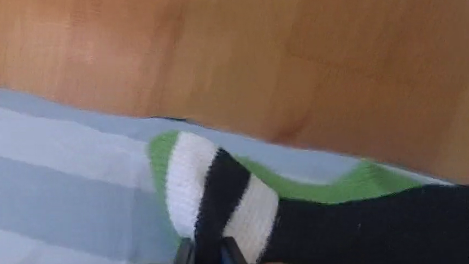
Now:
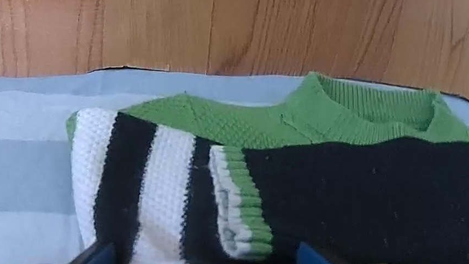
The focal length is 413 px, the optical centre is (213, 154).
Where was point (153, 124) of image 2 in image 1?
moved
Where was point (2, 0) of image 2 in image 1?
[75, 29]
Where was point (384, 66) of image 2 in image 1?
[430, 159]
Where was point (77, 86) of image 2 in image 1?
[135, 129]
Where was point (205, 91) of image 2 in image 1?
[259, 158]
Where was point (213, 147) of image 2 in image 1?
moved
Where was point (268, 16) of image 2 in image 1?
[330, 94]
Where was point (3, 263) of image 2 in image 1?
out of view
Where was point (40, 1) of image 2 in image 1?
[113, 38]
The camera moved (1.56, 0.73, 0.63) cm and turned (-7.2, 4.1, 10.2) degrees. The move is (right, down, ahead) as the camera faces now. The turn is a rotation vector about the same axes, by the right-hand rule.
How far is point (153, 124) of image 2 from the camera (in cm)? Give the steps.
In image 1: it moved, so can't triangulate
Depth ≈ 21.1 cm
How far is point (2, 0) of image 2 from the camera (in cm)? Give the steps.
In image 1: (75, 29)
Lens distortion: too large to triangulate
Depth ≈ 27.7 cm
